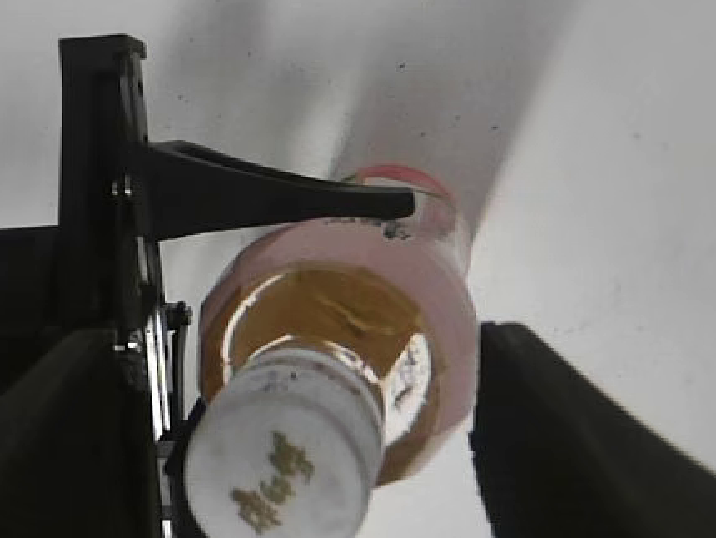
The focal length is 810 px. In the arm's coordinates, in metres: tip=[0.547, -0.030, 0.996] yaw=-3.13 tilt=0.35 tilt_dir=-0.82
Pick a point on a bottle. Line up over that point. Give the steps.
Bottle: pixel (345, 322)
Spot straight below the gripper: (297, 387)
Error right in the image ≈ 0.002 m
Error up in the image ≈ 0.002 m
Image right, in the arm's axes = (cos(yaw), sin(yaw)) = (cos(-3.13), sin(-3.13)) = (-1.000, -0.012)
Image up, in the arm's axes = (-sin(yaw), cos(yaw)) = (0.012, -1.000)
Move = error right × image right + error up × image up = 0.002 × (-1.000, -0.012) + 0.002 × (0.012, -1.000) = (-0.002, -0.002) m
Goal = tip + move = (0.547, -0.030) + (-0.002, -0.002) = (0.545, -0.032) m
Length of the move = √((-0.002)² + (-0.002)²) = 0.003 m
Lined up to begin with (within 0.02 m)? 0.003 < 0.02, so yes
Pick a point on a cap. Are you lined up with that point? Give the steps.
Cap: pixel (278, 475)
Spot straight below the gripper: (297, 387)
Error right in the image ≈ -0.001 m
Error up in the image ≈ -0.010 m
Image right, in the arm's axes = (cos(yaw), sin(yaw)) = (cos(-3.13), sin(-3.13)) = (-1.000, -0.012)
Image up, in the arm's axes = (-sin(yaw), cos(yaw)) = (0.012, -1.000)
Move = error right × image right + error up × image up = -0.001 × (-1.000, -0.012) + (-0.010) × (0.012, -1.000) = (0.001, 0.010) m
Goal = tip + move = (0.547, -0.030) + (0.001, 0.010) = (0.548, -0.020) m
Length of the move = √(0.001² + 0.010²) = 0.010 m
Lined up (within 0.02 m)? 0.010 < 0.02, so yes
